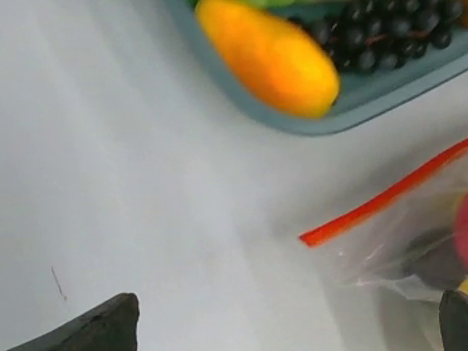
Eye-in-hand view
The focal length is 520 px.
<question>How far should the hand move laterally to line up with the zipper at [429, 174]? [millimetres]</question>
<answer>Right 107 millimetres</answer>
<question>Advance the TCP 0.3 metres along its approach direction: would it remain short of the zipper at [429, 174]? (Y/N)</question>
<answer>N</answer>
